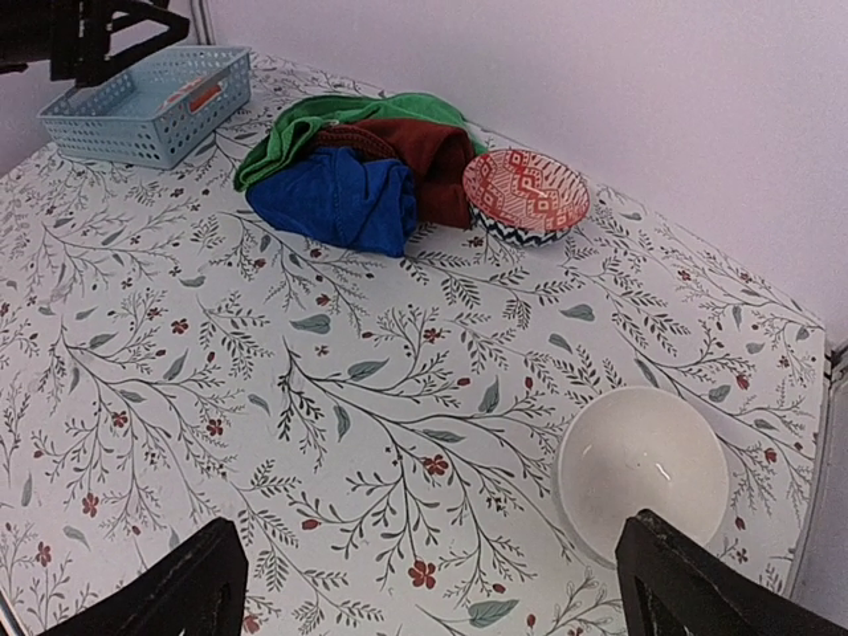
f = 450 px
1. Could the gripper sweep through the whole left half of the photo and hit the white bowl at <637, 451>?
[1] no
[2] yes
1
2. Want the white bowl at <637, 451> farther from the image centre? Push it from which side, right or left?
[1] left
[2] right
1
